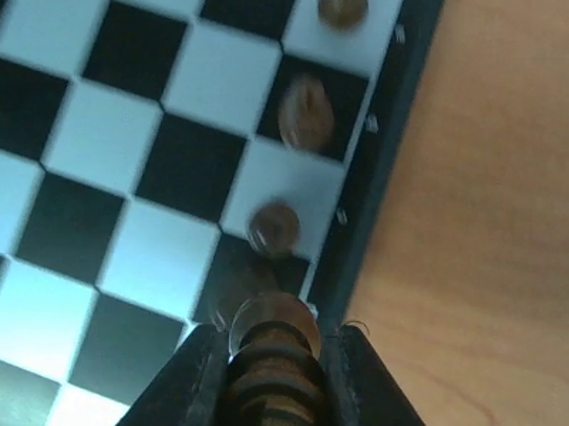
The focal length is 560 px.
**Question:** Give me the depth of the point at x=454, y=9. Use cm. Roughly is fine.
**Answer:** Close to 20 cm.

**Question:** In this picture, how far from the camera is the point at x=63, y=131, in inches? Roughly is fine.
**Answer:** Around 7 in.

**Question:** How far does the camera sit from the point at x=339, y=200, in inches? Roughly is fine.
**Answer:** It's 7 in away.

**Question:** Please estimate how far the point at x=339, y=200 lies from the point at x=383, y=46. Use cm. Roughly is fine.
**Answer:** Roughly 5 cm.

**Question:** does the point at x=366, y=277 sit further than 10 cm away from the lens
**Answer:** Yes.

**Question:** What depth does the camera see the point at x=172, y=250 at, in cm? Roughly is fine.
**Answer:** Close to 18 cm.

